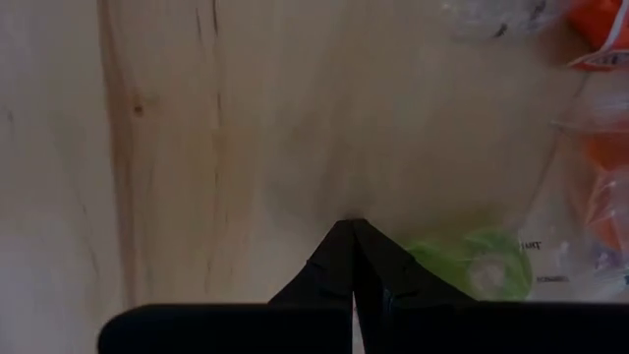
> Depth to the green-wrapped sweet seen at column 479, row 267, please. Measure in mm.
109mm.
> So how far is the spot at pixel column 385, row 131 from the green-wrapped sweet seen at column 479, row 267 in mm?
59mm.
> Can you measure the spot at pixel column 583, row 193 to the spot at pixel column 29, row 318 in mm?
199mm.
